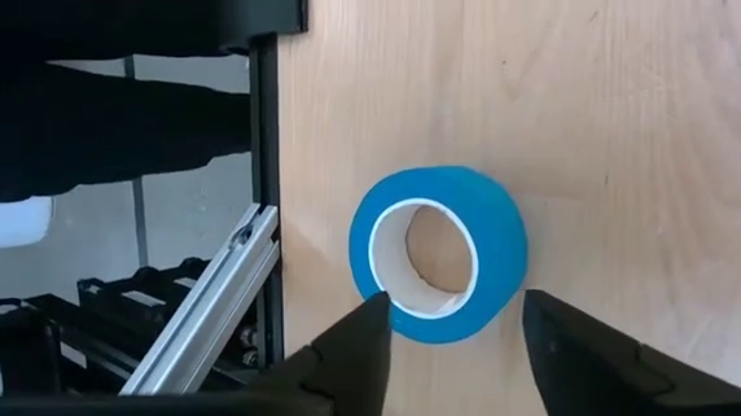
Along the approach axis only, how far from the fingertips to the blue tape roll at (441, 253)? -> 5.9 cm
